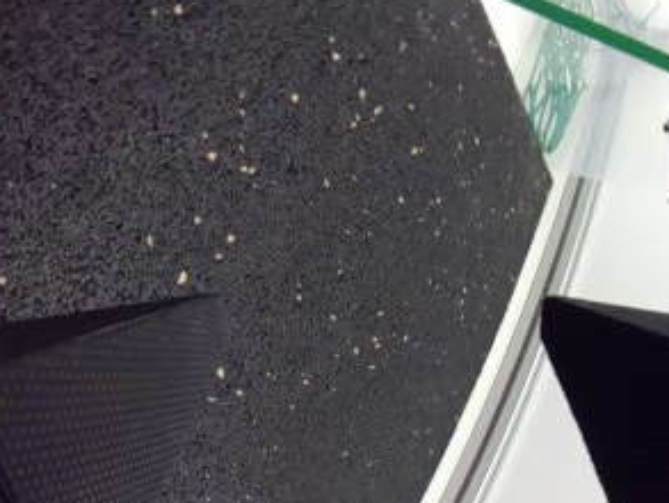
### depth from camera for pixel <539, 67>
18.4 inches

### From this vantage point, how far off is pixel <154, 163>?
8.6 inches

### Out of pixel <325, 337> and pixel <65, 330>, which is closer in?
pixel <65, 330>

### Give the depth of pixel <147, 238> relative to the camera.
8.8 inches

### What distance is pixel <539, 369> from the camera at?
23.0 inches

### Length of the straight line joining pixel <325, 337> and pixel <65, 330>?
10.5 inches

